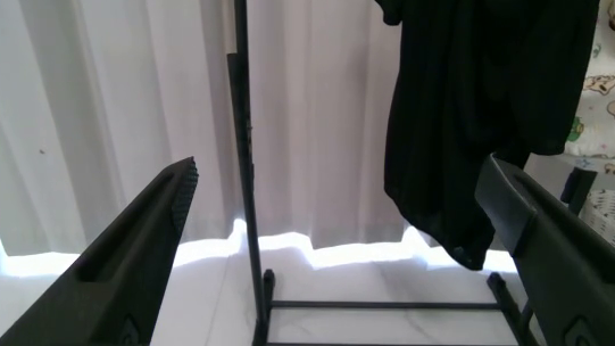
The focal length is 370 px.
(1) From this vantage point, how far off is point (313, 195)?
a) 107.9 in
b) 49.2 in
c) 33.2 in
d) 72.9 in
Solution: b
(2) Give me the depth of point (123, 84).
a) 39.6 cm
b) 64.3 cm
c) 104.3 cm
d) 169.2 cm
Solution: c
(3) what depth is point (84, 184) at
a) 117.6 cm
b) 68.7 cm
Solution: a
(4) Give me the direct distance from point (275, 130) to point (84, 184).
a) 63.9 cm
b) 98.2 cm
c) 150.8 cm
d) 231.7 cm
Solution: a
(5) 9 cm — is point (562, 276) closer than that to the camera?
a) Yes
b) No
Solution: b
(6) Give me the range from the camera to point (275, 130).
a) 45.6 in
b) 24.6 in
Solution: a
